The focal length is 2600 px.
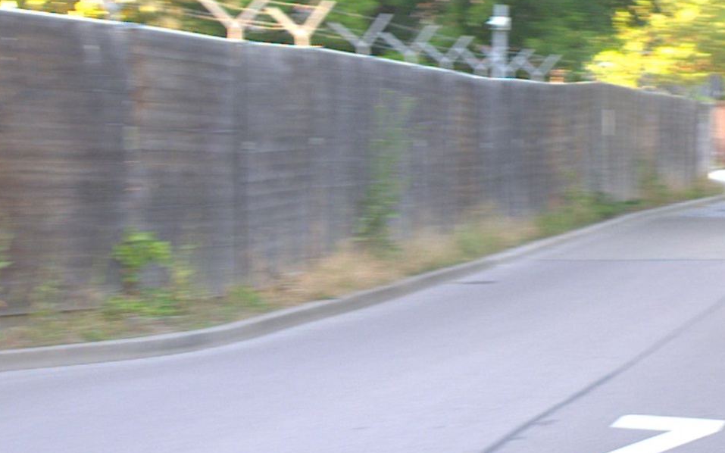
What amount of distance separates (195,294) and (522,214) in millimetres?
14556

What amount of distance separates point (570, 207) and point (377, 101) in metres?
11.5

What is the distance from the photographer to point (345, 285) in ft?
74.3

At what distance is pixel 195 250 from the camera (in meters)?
19.8

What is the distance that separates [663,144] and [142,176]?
102 ft

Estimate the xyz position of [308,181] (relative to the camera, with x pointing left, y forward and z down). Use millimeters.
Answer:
(469, 22723, -391)

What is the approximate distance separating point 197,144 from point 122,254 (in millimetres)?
1690

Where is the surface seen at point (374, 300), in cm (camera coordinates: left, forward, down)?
(-11, 2289, 65)

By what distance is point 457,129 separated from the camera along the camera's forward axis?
96.0 feet

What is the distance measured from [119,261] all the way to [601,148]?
76.2 ft

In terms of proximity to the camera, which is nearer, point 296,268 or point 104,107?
point 104,107

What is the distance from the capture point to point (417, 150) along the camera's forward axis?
83.4 ft

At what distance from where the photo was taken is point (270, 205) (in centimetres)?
2132

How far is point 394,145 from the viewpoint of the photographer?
25.7 meters

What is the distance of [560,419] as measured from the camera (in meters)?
13.3

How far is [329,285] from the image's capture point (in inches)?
883

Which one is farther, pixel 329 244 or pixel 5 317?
pixel 329 244

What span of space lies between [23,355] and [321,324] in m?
4.87

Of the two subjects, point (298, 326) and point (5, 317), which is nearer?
point (5, 317)

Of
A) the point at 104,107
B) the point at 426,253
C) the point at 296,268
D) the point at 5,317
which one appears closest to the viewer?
the point at 5,317

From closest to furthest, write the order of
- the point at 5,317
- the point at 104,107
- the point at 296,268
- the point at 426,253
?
the point at 5,317 → the point at 104,107 → the point at 296,268 → the point at 426,253

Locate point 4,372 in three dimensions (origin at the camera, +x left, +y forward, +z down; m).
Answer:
(2.27, 16.41, 0.92)

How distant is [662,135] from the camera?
48951mm
